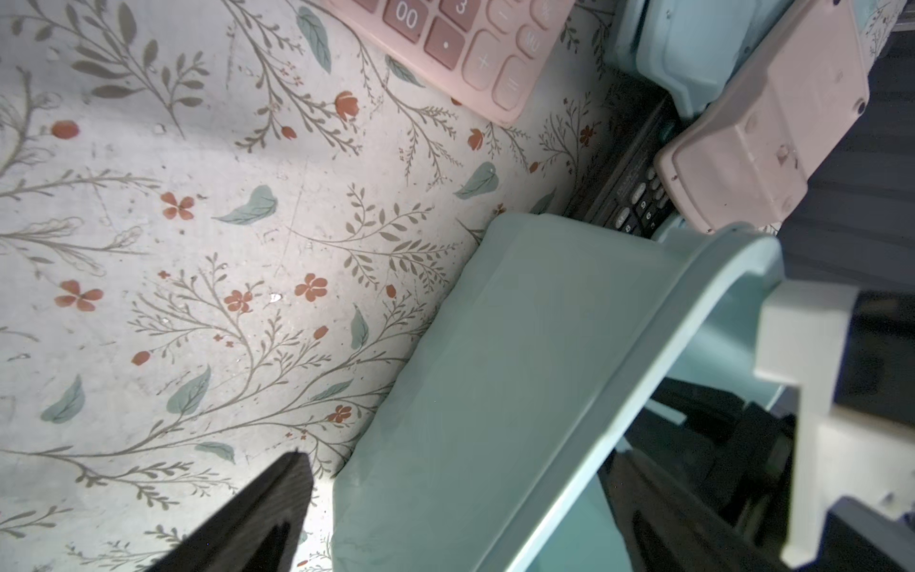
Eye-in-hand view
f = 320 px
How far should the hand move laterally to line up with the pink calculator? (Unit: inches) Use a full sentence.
Laterally, the pink calculator lies away from the gripper tips by 0.4 inches to the right.
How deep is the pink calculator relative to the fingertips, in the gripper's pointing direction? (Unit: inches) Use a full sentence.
Along the gripper's pointing direction, the pink calculator lies ahead of the fingertips by 5.2 inches.
